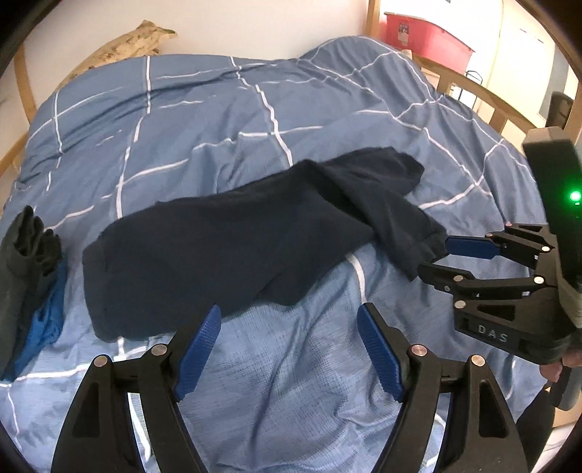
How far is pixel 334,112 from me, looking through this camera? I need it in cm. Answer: 44.0 centimetres or so.
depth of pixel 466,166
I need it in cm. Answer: Approximately 33.4 centimetres.
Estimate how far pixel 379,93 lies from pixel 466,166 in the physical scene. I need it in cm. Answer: Roughly 36.4 centimetres.
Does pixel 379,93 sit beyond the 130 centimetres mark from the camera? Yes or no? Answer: No
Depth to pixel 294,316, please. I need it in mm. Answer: It's 211 millimetres away.
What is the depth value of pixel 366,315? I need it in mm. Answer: Roughly 97 millimetres.
